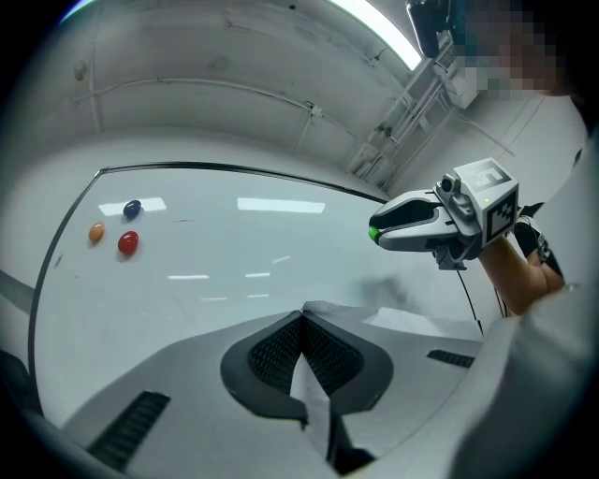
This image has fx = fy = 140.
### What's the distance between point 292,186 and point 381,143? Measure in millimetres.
~2118 mm

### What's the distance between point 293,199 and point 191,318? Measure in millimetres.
~230 mm

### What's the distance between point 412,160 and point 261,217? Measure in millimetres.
~2806 mm

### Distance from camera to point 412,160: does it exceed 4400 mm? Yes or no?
No.

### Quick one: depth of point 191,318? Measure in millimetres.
Point 191,318 sits about 106 mm away.

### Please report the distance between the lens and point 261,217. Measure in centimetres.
It's 20.3 cm away.

